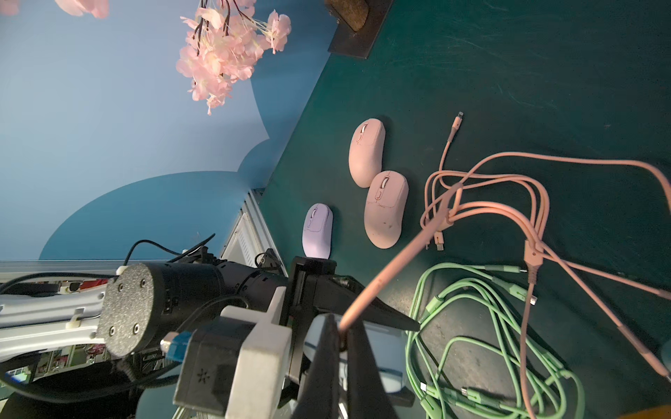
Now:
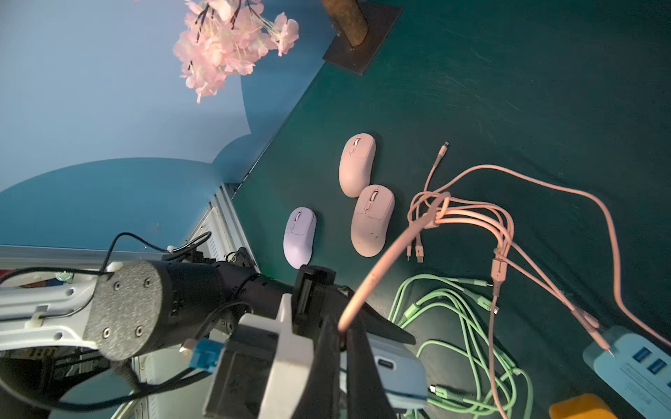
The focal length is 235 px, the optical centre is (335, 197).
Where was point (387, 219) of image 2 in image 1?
[401, 207]
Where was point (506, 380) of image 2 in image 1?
[553, 385]
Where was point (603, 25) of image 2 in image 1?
out of view
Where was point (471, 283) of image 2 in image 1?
[501, 270]
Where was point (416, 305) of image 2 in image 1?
[439, 298]
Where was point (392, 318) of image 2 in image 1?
[413, 314]
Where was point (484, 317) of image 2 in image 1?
[520, 308]
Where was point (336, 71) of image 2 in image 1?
[341, 60]
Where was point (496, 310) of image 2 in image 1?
[533, 300]
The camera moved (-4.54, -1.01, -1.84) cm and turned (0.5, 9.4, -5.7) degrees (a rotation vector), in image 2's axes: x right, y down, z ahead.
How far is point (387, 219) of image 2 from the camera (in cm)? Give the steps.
Same point in image 1: (401, 207)
Lens distortion: small
Without the rotation = (401, 207) rotated by (-0.5, -9.4, 5.7) degrees = (360, 213)
Disparity in x = 360 - 387 = -27 px
Pixels from centre = 360 - 335 = 25 px
Depth = (focal length · move right - pixels from centre · move ahead) / disparity = (235 · (-4.54) - 25 · (-1.84)) / (-27) = (-1066.9 - (-46)) / (-27) = -1020.9 / (-27) = 37.8 cm
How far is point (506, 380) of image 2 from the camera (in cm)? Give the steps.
Same point in image 1: (553, 385)
Lens distortion: small, but non-square pixels can throw off triangulation
Depth ≈ 26.4 cm
